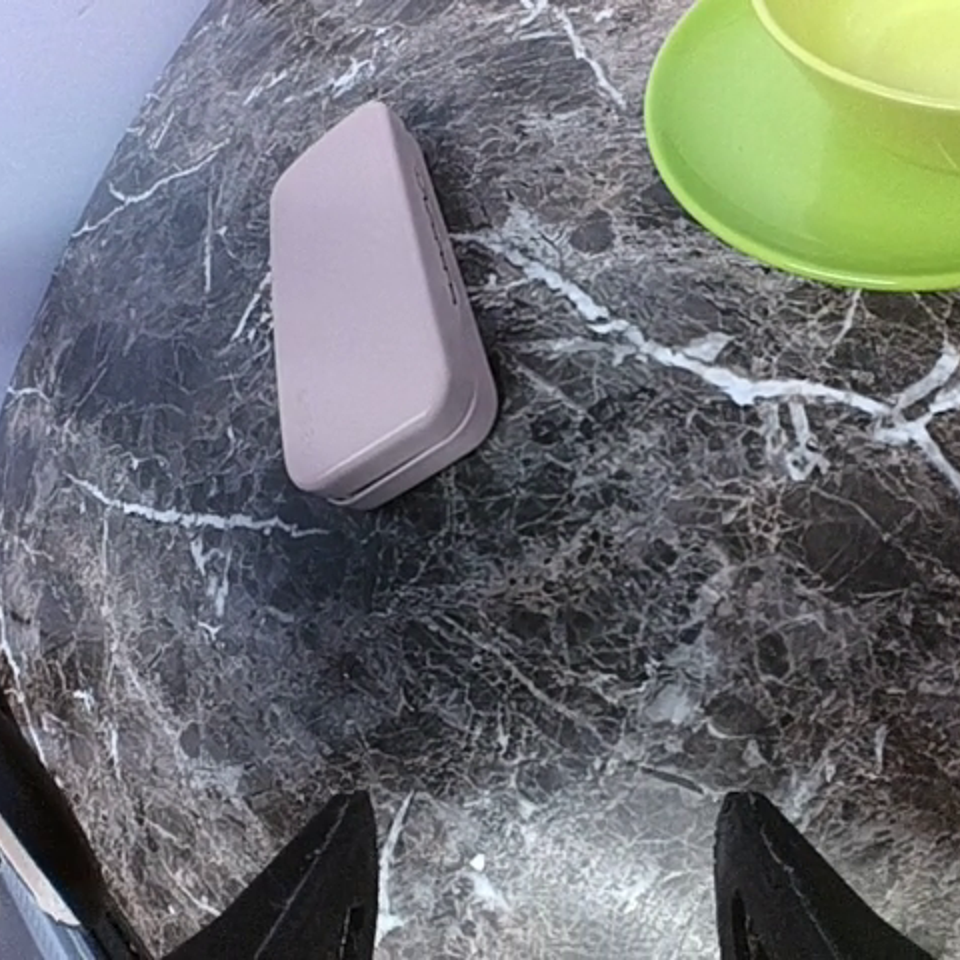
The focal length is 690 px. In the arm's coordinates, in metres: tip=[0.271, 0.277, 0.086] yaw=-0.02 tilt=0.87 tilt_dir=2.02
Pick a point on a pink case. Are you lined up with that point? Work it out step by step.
Pink case: pixel (387, 389)
Going straight down, the gripper lands at: (691, 770)
Error right in the image ≈ -0.075 m
Error up in the image ≈ 0.107 m
Image right, in the arm's axes = (cos(yaw), sin(yaw)) = (cos(-0.02), sin(-0.02)) = (1.000, -0.020)
Image up, in the arm's axes = (-sin(yaw), cos(yaw)) = (0.020, 1.000)
Move = error right * image right + error up * image up = -0.075 * (1.000, -0.020) + 0.107 * (0.020, 1.000) = (-0.073, 0.108) m
Target = tip + move = (0.271, 0.277) + (-0.073, 0.108) = (0.198, 0.385) m
Distance to move = sqrt((-0.073)^2 + 0.108^2) = 0.130 m
Lined up (within 0.02 m)? 0.130 >= 0.02, so no
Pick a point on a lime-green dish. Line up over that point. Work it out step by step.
Lime-green dish: pixel (751, 149)
Going straight down, the gripper lands at: (691, 770)
Error right in the image ≈ 0.037 m
Error up in the image ≈ 0.172 m
Image right, in the arm's axes = (cos(yaw), sin(yaw)) = (cos(-0.02), sin(-0.02)) = (1.000, -0.020)
Image up, in the arm's axes = (-sin(yaw), cos(yaw)) = (0.020, 1.000)
Move = error right * image right + error up * image up = 0.037 * (1.000, -0.020) + 0.172 * (0.020, 1.000) = (0.040, 0.171) m
Target = tip + move = (0.271, 0.277) + (0.040, 0.171) = (0.311, 0.448) m
Distance to move = sqrt(0.040^2 + 0.171^2) = 0.176 m
Lined up before the move (within 0.02 m)? 0.176 >= 0.02, so no
